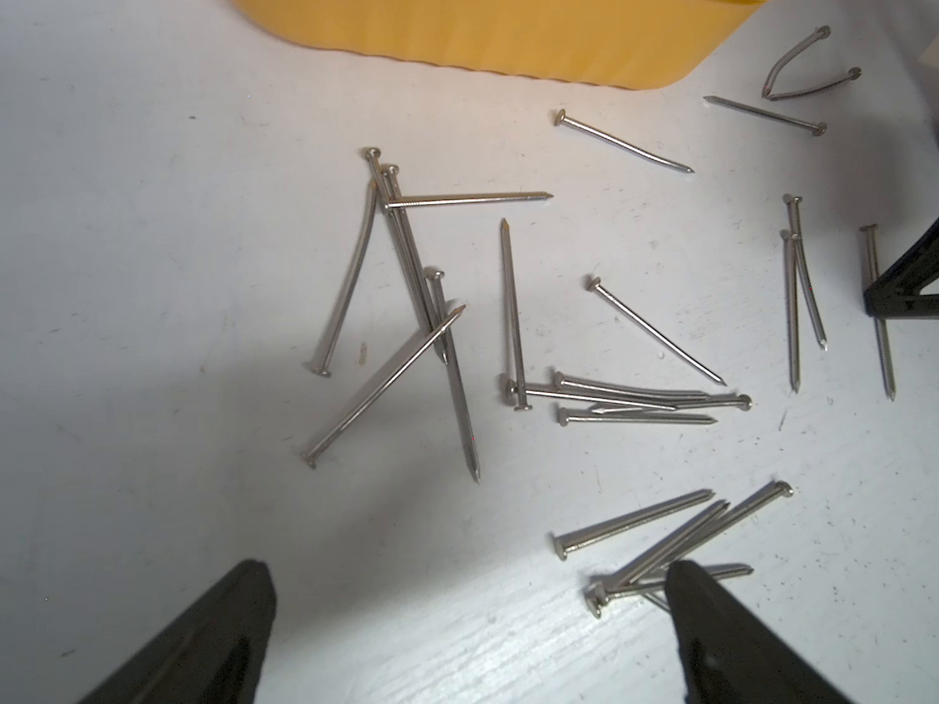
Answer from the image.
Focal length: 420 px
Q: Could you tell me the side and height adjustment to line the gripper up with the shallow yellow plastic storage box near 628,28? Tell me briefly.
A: Translate 6.0 cm to the right and 11.5 cm up.
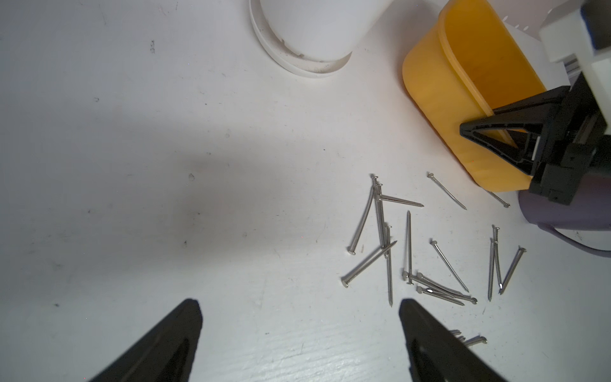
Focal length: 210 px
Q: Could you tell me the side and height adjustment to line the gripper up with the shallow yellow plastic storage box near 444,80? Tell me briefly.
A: Translate 15.9 cm to the right and 8.0 cm up.
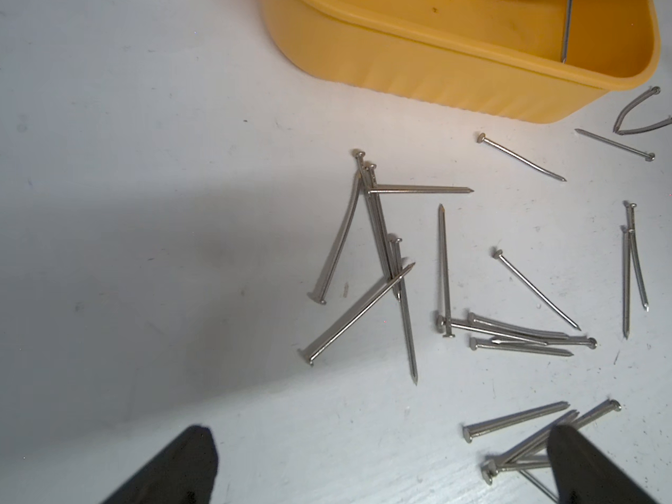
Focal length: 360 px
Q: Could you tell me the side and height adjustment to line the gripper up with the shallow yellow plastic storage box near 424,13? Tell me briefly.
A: Translate 2.7 cm to the right and 10.7 cm up.
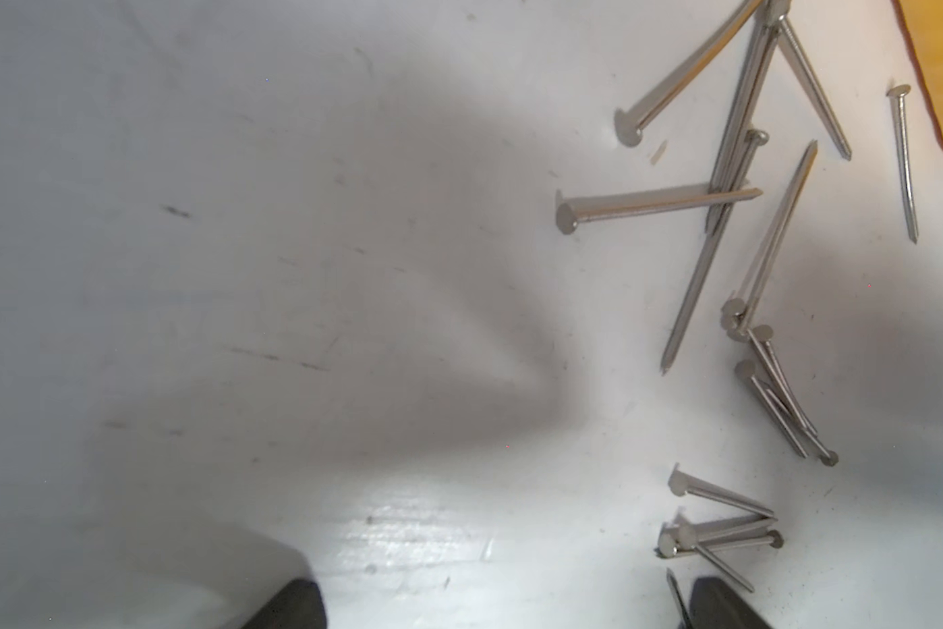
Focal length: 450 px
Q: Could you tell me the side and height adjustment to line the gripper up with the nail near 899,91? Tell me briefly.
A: Translate 15.4 cm to the right and 9.0 cm up.
